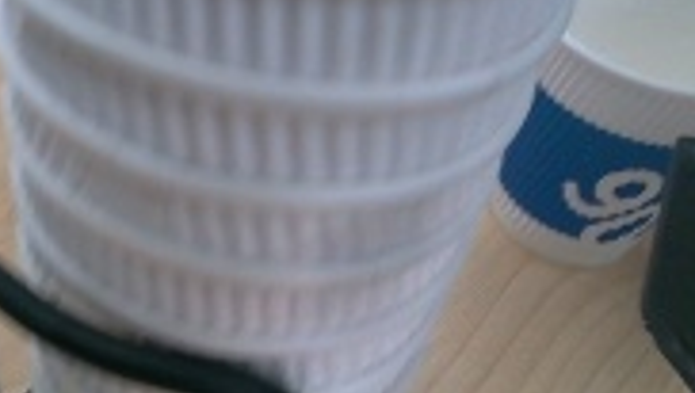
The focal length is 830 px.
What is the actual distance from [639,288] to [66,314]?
263mm

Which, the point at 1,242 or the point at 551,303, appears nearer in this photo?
the point at 1,242

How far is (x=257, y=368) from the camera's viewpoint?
0.116 metres

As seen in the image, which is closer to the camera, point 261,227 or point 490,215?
point 261,227

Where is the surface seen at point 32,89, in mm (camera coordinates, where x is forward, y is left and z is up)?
(98, 39, 13)

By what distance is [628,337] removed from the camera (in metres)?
0.312

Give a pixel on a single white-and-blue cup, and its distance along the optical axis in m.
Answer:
(631, 135), 0.279 m

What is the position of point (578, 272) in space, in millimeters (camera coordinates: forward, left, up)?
(331, -86, -29)

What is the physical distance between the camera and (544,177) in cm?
30.7

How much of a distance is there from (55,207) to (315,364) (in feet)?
0.140

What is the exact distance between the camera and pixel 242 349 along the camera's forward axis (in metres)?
0.112

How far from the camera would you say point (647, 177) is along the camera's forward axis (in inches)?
11.46

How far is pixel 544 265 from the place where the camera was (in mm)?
330

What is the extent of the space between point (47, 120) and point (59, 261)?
0.026 meters

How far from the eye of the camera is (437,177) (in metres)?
0.103

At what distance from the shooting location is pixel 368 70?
0.280 ft

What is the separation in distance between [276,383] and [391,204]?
3.4 centimetres

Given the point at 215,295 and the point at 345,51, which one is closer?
the point at 345,51
